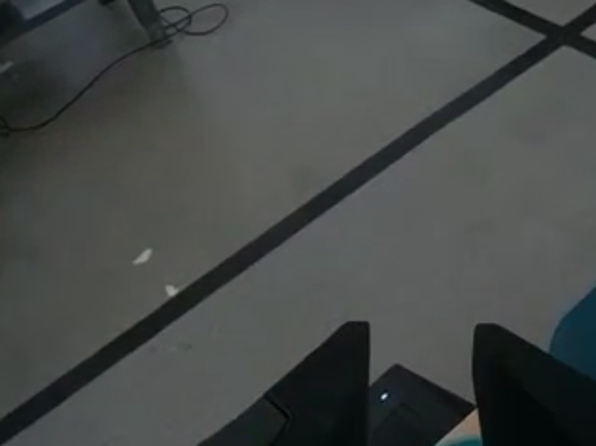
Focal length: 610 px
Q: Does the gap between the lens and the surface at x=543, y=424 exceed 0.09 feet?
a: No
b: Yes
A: b: Yes
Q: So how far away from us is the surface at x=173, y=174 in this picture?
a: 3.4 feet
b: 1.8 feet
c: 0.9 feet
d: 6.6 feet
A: d: 6.6 feet
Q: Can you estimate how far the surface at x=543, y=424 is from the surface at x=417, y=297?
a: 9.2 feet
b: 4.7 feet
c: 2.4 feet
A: b: 4.7 feet
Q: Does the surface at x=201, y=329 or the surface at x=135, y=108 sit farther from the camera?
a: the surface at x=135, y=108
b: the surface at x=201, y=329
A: a: the surface at x=135, y=108
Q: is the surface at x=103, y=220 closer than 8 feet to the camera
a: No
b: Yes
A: b: Yes
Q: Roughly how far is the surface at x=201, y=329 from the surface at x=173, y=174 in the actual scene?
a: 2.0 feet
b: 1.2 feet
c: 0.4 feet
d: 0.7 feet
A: a: 2.0 feet
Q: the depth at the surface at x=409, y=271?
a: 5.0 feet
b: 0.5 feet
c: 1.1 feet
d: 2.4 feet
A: a: 5.0 feet
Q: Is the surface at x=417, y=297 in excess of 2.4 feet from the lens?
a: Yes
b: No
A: a: Yes
